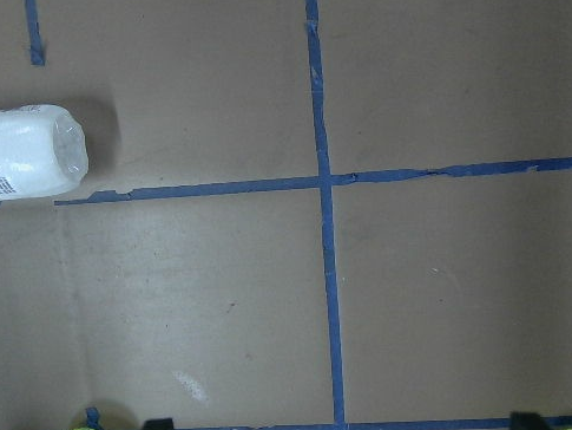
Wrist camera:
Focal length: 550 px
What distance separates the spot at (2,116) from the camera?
44.4 cm.

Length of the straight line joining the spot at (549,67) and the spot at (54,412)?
56.3 cm.

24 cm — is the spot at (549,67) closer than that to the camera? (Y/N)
N.

